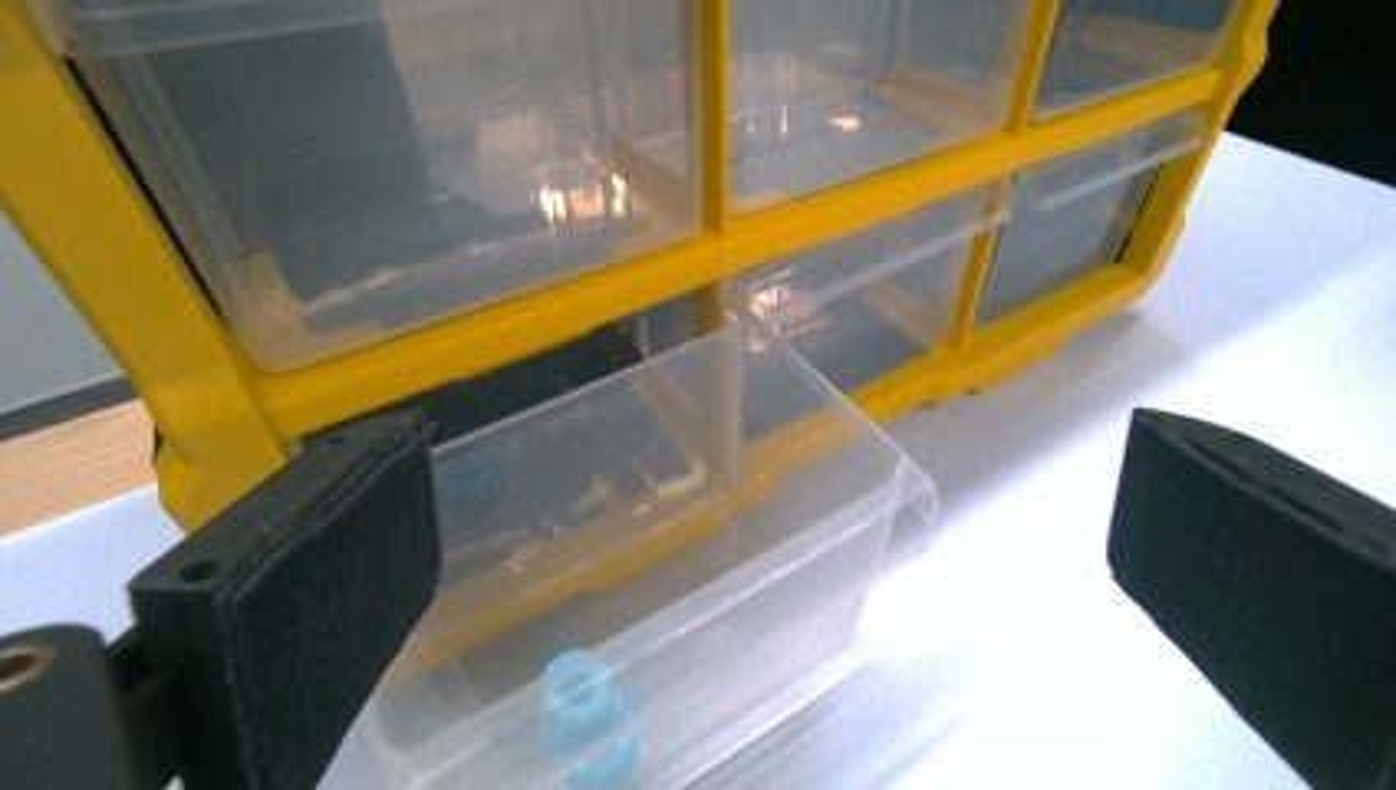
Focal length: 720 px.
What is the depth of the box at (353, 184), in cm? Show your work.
Real span ≈ 11.5 cm
Endpoints: (149, 184), (696, 184)
Span in pixels = 696 − 149 = 547 px
Depth = focal length × real span ÷ span in pixels = 720 × 11.5 ÷ 547 = 15.1 cm
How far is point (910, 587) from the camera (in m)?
0.25
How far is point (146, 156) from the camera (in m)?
0.12
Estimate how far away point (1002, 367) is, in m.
0.32
